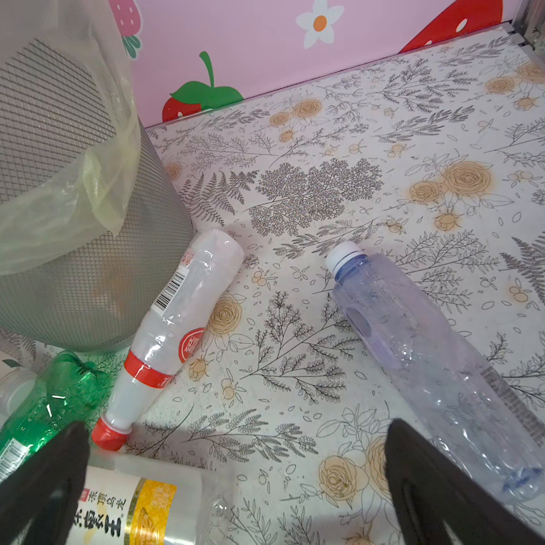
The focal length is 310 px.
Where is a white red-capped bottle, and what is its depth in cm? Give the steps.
Pixel: (170, 330)
Edges: (140, 325), (190, 356)
Size in pixels = √((190 − 140)² + (356 − 325)²) = 59 px
True size ≈ 5.2 cm
Depth = focal length × true size / size in pixels = 310 × 5.2 / 59 = 27.3 cm
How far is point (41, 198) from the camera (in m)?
0.169
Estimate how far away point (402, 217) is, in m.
0.312
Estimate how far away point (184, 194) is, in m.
0.424
